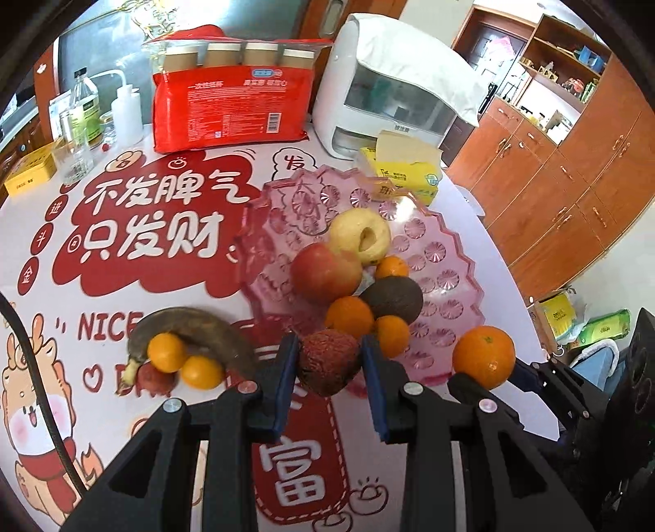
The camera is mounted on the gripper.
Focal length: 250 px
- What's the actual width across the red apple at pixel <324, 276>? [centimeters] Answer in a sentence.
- The breadth of the red apple at pixel <324, 276> is about 6.6 centimeters.
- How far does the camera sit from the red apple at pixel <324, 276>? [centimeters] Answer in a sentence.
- Relative to the camera, the red apple at pixel <324, 276> sits at a depth of 22.4 centimeters.
